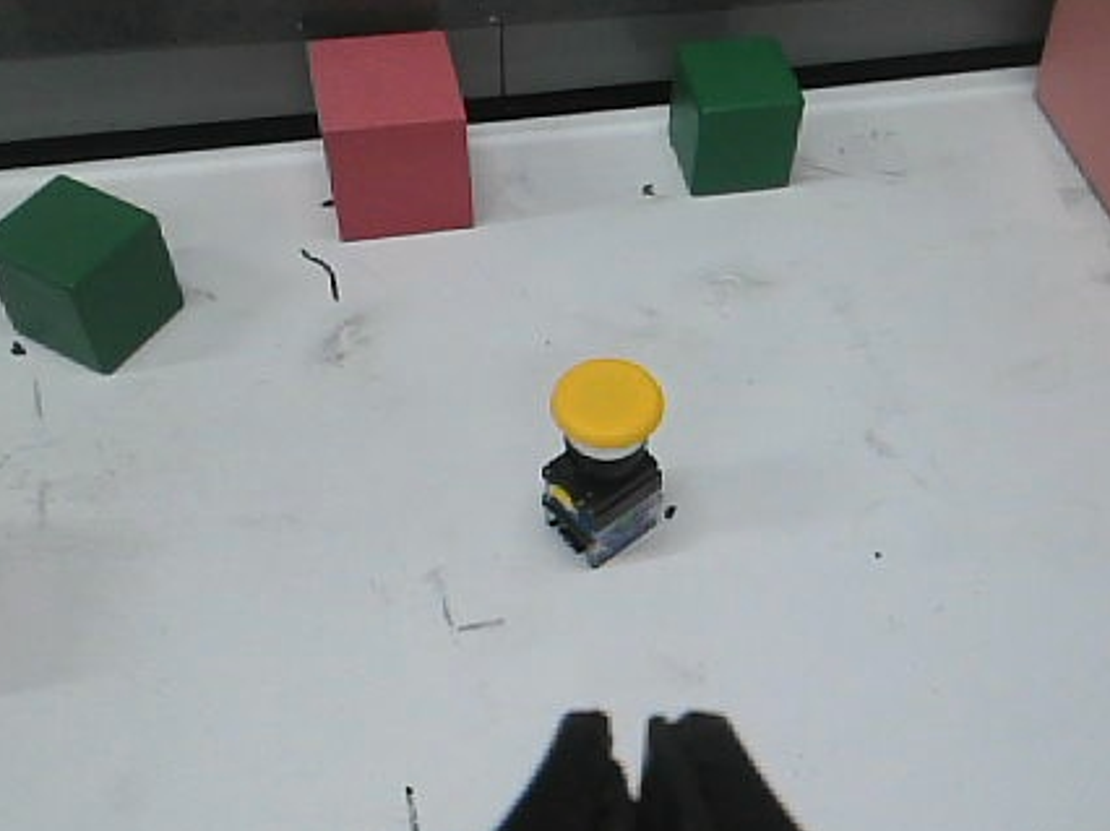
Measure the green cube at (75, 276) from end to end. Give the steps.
True size: about 7.1 cm
Endpoints: (19, 330), (145, 212)
Size in pixels = sqrt((145 - 19)^2 + (330 - 212)^2) = 173 px
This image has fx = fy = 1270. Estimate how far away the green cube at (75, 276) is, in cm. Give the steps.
Distance = focal length * true size / size in pixels = 1270 * 7.1 / 173 = 52.1 cm
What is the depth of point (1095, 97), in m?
0.593
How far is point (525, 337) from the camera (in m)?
0.540
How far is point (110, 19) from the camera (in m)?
0.530
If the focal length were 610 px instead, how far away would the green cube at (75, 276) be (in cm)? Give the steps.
Distance = focal length * true size / size in pixels = 610 * 7.1 / 173 = 25.0 cm
